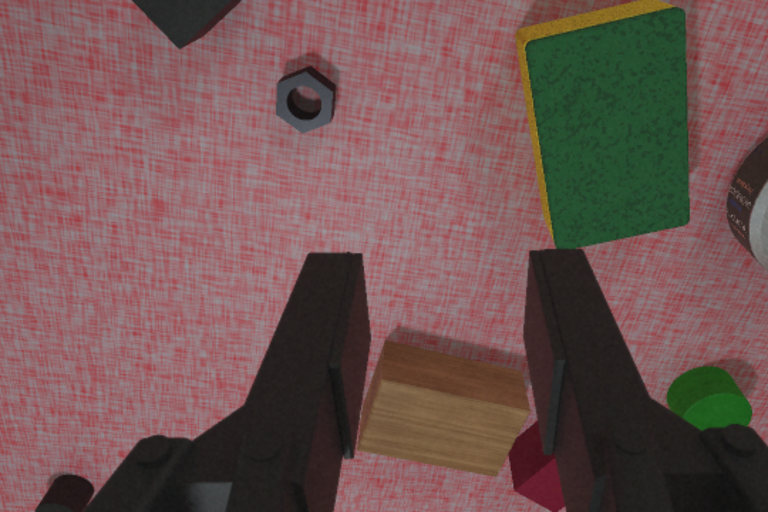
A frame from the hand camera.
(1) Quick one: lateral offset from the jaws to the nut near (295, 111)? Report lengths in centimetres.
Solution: left: 7.2 cm
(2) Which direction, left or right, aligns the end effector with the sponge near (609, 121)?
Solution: right
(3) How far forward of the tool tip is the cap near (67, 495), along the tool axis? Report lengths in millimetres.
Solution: 145 mm
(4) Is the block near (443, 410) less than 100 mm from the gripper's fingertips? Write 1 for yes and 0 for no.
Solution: 0
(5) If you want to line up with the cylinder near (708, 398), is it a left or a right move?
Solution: right
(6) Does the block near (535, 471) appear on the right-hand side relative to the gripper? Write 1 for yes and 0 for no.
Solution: 1
